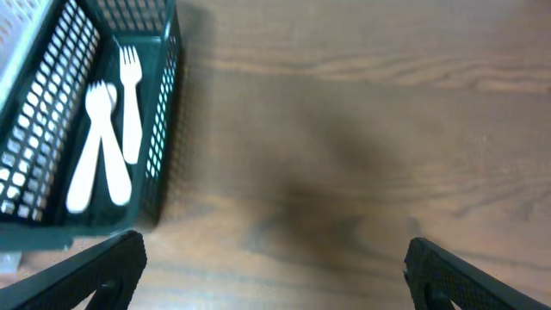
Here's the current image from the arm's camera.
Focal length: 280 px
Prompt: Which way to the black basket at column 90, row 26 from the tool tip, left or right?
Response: Left.

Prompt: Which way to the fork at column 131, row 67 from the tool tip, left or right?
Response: Left.

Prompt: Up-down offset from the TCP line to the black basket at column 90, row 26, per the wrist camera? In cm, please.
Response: Up: 7.3 centimetres.

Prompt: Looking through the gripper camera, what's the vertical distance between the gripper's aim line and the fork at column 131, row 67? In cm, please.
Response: Up: 2.5 centimetres.

